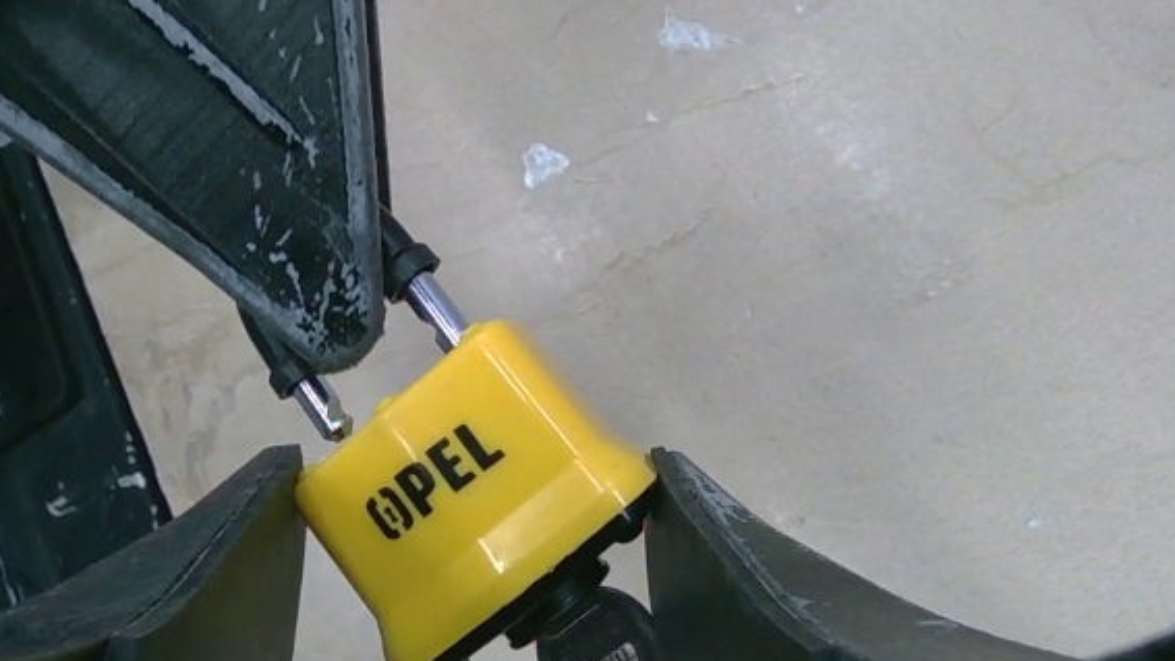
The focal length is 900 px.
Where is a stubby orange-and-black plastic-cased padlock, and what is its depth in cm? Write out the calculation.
Location: (483, 479)
Opposite edges: (358, 591), (572, 396)
Apparent span = √((572 − 358)² + (591 − 396)²) = 290 px
True span ≈ 4.3 cm
Distance = focal length × true span / apparent span = 900 × 4.3 / 290 = 13.3 cm
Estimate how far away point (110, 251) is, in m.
0.364
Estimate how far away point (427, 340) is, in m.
0.316
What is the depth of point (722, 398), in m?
0.285
